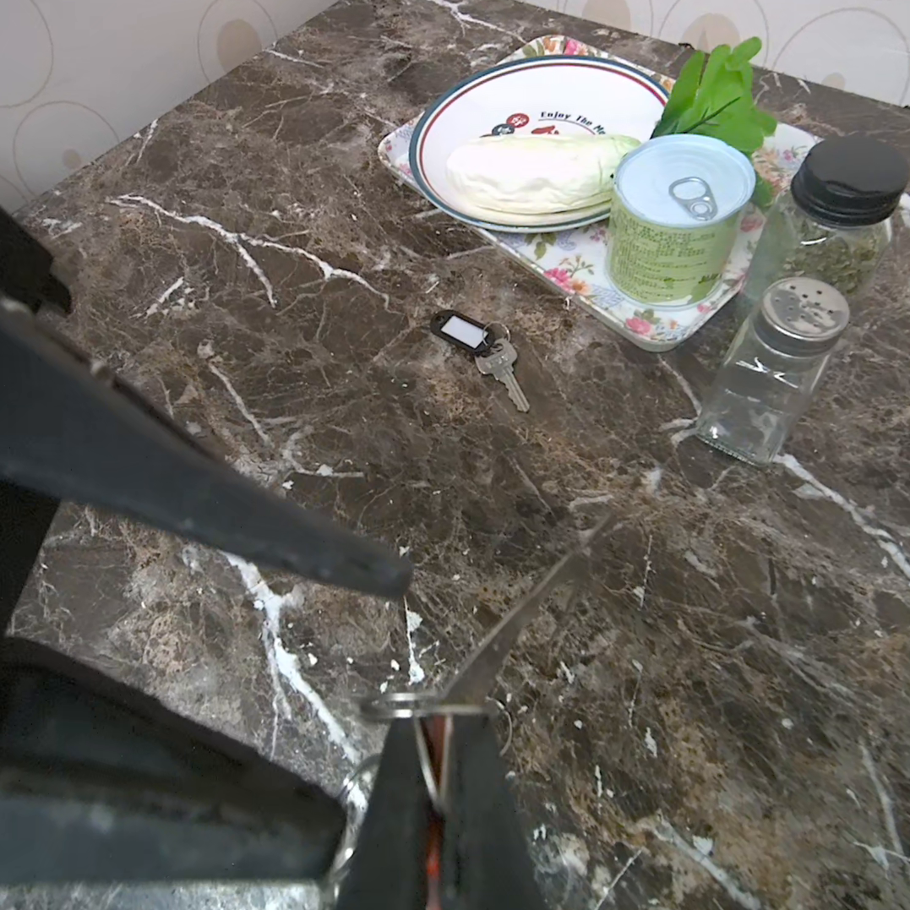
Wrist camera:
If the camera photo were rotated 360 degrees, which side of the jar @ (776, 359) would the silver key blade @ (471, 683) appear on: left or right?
Left
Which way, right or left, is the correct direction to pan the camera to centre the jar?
Right
